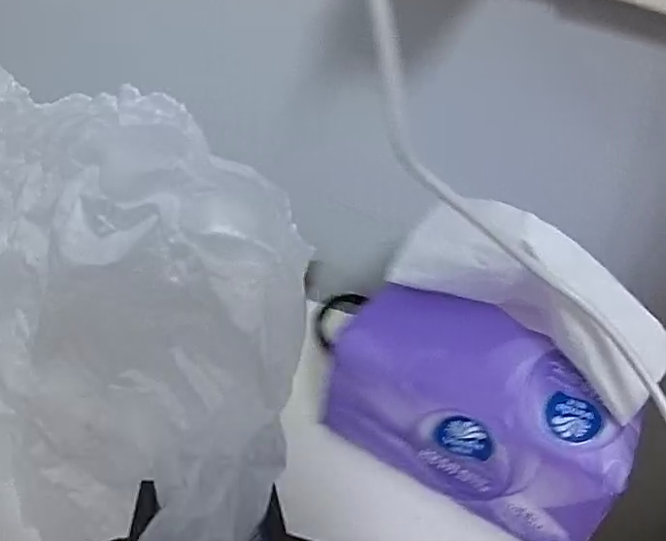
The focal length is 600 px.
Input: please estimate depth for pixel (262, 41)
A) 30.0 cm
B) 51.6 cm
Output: A
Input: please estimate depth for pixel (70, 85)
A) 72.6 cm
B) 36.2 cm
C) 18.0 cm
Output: B
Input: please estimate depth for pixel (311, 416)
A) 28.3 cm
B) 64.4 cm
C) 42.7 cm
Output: A
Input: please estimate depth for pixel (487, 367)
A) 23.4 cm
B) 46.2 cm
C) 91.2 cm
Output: A
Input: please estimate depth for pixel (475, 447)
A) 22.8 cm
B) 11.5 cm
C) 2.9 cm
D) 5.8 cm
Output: A
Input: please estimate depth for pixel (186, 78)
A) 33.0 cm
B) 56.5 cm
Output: A
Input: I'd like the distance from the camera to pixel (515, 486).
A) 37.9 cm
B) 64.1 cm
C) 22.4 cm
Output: C
